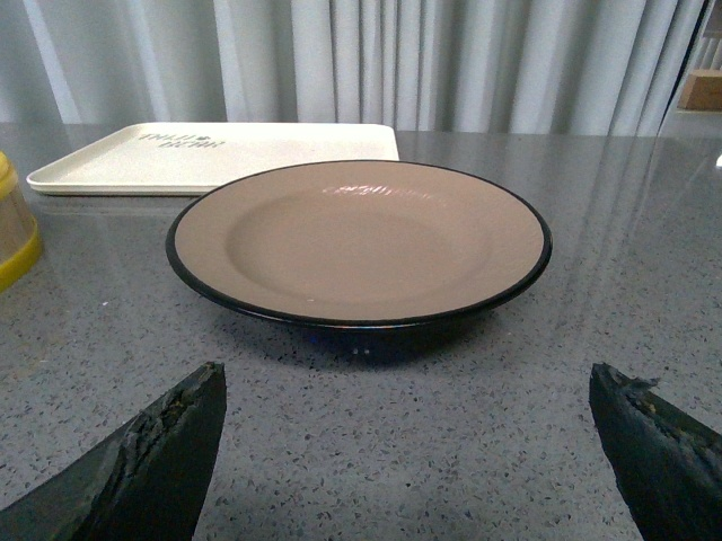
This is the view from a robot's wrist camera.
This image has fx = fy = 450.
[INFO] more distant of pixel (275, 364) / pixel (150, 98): Pixel (150, 98)
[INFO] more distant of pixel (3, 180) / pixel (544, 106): Pixel (544, 106)
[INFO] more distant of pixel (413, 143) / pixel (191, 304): Pixel (413, 143)
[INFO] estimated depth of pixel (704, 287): 30.3 centimetres
